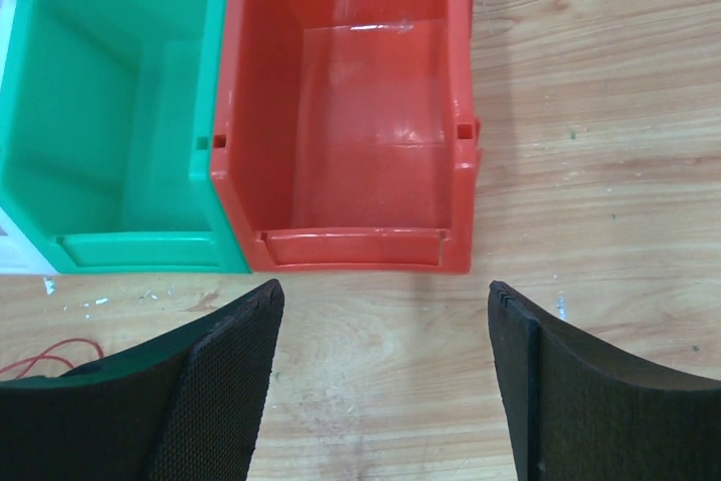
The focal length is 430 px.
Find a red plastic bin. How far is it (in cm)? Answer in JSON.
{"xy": [343, 162], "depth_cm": 27.2}
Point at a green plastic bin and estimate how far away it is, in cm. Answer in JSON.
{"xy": [96, 177], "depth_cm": 26.7}
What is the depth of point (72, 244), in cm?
23.8
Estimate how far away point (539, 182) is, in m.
0.256
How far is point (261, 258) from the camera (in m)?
0.228
